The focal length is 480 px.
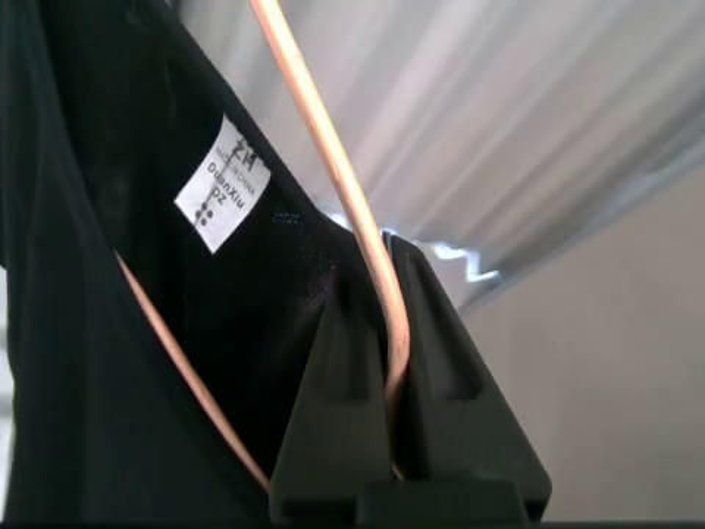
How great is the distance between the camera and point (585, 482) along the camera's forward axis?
118.4 cm

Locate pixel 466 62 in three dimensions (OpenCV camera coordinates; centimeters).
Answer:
(27.7, -49.5, 116.2)

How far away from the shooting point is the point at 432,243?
5.696 feet

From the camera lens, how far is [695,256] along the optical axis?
1093mm

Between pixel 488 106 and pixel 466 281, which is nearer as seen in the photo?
pixel 488 106

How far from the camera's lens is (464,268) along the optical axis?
188.6 cm

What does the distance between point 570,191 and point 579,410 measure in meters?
0.696

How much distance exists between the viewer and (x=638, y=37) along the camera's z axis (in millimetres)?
1132

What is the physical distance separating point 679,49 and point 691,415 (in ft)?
2.808

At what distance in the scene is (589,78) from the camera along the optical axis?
4.004 feet

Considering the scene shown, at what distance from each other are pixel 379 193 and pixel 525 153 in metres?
0.446

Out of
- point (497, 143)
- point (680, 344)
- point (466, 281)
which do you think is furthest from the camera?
point (466, 281)

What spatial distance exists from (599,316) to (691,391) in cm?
27.1

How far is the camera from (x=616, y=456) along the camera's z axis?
3.729 feet

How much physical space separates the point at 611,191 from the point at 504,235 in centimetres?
37.5

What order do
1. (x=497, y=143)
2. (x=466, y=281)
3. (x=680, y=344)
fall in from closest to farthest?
(x=680, y=344)
(x=497, y=143)
(x=466, y=281)

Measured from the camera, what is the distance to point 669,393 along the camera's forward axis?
1.076 meters

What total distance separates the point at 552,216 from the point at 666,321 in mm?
599

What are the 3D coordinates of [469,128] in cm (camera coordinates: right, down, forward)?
(32.3, -38.0, 132.6)

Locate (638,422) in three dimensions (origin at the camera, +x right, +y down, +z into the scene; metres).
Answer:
(0.663, 0.366, 1.115)

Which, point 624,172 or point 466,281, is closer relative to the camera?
point 624,172

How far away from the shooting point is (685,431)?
103.3 centimetres
